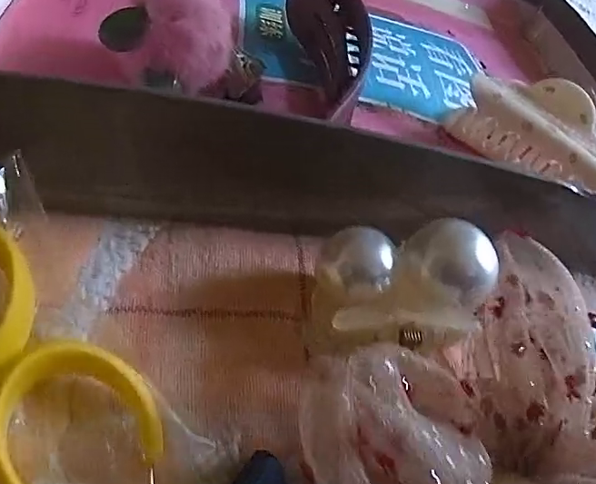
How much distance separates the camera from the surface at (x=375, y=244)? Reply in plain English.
I'd estimate 12.6 cm.
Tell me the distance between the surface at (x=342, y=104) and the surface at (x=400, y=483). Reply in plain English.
It's about 10.3 cm.
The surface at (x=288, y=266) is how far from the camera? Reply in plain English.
I'd say 14.6 cm.
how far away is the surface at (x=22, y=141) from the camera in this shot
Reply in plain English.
Looks like 11.4 cm.
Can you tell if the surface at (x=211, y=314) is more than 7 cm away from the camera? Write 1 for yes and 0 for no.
1
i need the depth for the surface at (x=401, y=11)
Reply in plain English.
28.0 cm from the camera.
